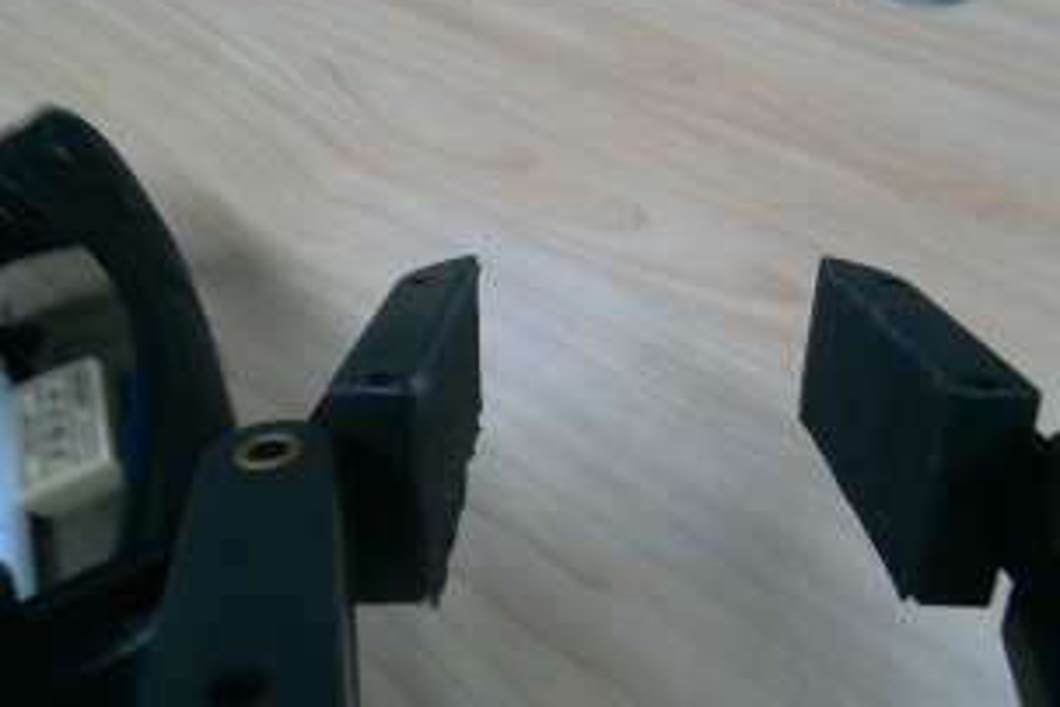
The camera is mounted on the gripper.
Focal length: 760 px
What's the physical length of the small eraser seen at (57,400) in meters? Answer in a sentence.
Answer: It measures roughly 0.035 meters.
I'd like to know the width of the small eraser seen at (57,400). Report lengths in meters. Tell me briefly.
Answer: Probably around 0.022 meters.
What's the z-distance of the small eraser seen at (57,400) from the camera in meters? Answer in a sentence.
Answer: The camera is 0.188 meters from the small eraser seen at (57,400).
